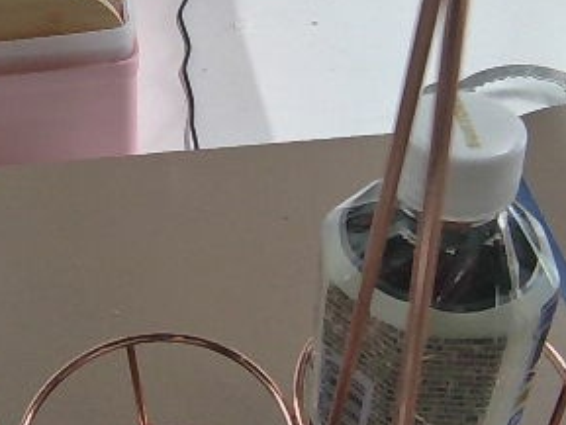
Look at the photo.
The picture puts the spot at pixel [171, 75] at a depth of 0.764 meters.
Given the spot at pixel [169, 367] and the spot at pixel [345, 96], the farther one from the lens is the spot at pixel [345, 96].
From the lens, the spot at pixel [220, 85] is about 0.754 meters away.
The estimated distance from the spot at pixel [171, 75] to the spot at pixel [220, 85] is 0.045 meters.
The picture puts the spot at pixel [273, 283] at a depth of 0.472 meters.
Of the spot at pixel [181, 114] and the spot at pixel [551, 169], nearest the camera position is the spot at pixel [551, 169].
